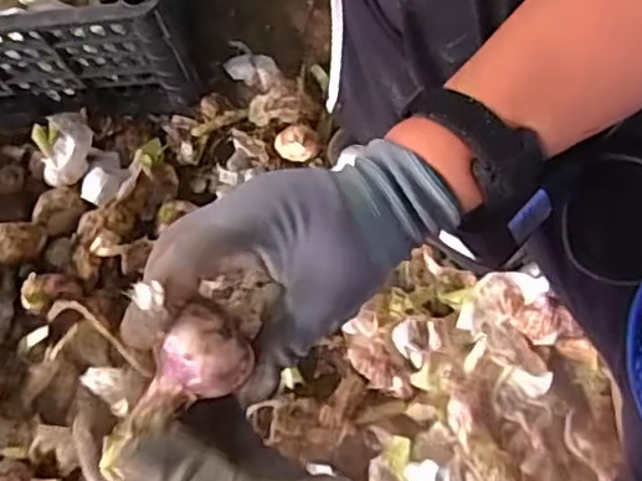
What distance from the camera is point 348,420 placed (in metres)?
0.708

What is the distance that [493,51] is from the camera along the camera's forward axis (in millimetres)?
360

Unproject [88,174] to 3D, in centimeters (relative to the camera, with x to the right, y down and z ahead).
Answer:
(-23.6, -7.1, 72.4)

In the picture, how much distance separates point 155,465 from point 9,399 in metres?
0.407

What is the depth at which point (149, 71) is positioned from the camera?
70.1 centimetres

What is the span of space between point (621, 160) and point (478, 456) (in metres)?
0.333

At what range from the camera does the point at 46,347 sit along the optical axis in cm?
64.5

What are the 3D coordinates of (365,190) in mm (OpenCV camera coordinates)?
(22, -26, 351)

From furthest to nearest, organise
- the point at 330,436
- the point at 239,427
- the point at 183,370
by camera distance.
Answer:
the point at 330,436
the point at 239,427
the point at 183,370

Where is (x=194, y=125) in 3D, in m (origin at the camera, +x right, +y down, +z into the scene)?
(-0.142, -0.132, 0.788)

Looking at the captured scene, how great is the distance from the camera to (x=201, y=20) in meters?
0.805

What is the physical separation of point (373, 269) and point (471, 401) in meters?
0.362

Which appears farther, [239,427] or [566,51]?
[239,427]

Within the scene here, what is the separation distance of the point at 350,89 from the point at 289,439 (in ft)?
1.135

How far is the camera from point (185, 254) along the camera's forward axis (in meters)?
0.316

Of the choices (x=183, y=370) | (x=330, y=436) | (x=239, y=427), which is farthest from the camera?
(x=330, y=436)

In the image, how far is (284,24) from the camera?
0.821 m

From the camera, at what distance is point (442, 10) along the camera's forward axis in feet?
1.317

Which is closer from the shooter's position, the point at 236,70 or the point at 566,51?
the point at 566,51

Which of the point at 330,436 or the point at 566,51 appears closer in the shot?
the point at 566,51

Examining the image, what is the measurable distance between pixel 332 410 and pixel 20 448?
27.2 cm

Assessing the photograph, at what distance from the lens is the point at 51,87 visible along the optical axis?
73.1 cm

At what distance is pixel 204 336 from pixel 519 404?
41.7cm
